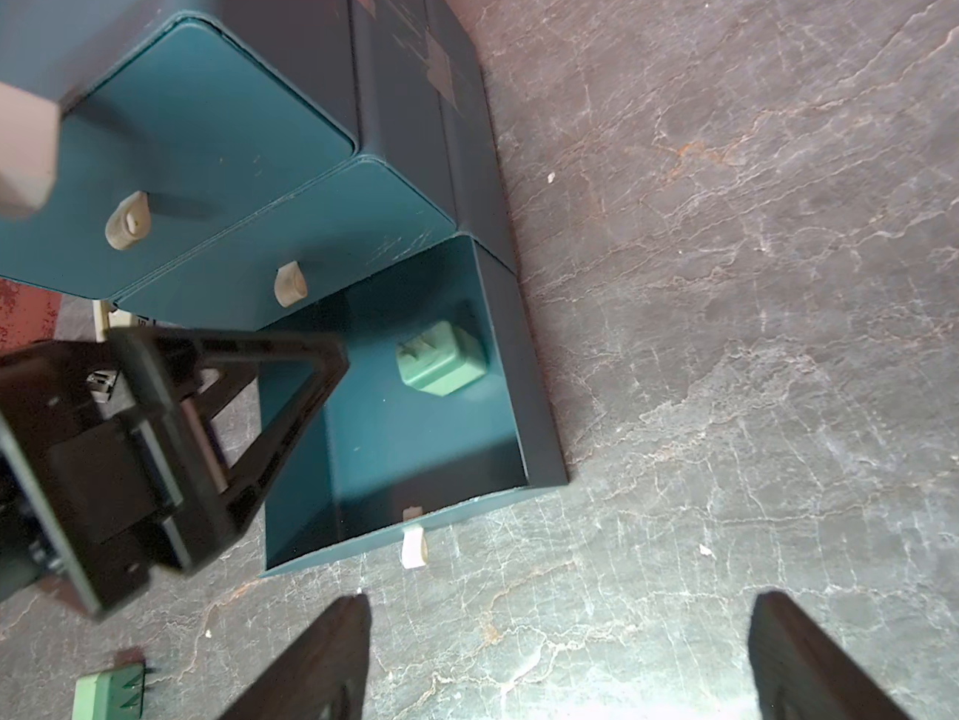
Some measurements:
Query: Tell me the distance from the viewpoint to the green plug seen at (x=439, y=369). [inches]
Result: 11.9 inches
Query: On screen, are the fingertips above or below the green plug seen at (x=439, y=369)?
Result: below
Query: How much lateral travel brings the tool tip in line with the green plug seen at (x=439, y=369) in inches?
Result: left: 2.8 inches
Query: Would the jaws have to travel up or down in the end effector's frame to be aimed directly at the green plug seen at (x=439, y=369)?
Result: down
